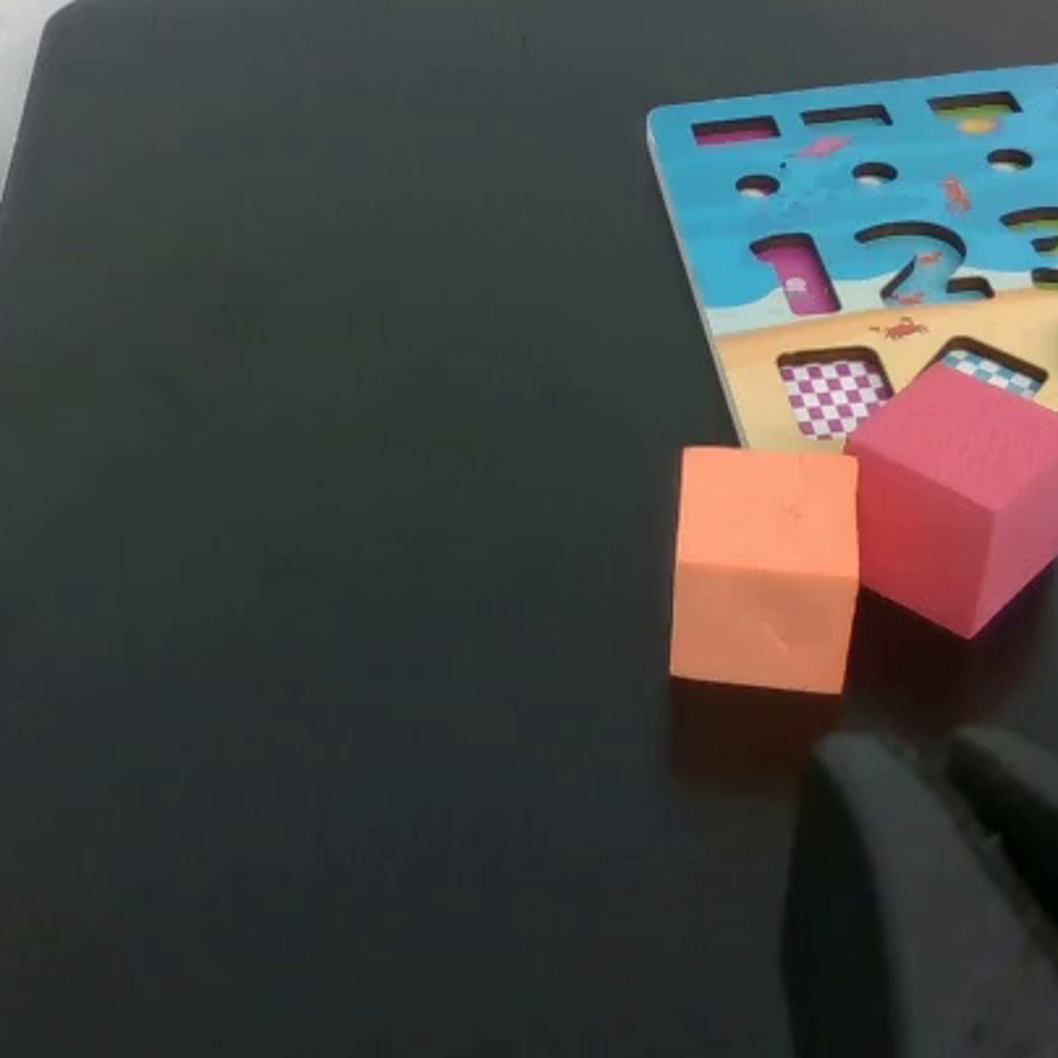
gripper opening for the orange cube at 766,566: 35 millimetres
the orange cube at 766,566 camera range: 330 millimetres
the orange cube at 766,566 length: 52 millimetres
